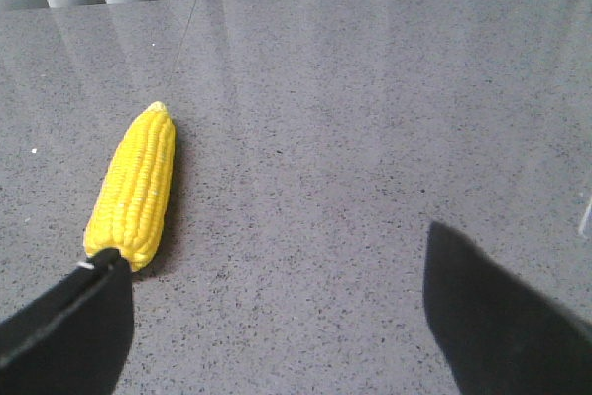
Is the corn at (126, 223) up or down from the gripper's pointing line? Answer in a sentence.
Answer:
For pointing at the corn at (126, 223), the required vertical shift in gripper coordinates is down.
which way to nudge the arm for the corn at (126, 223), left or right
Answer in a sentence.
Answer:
From the hand's current position, the corn at (126, 223) is to the left.
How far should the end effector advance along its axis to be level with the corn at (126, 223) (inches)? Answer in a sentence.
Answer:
For the fingertips to be even with the corn at (126, 223), the arm must advance 7.3 inches.
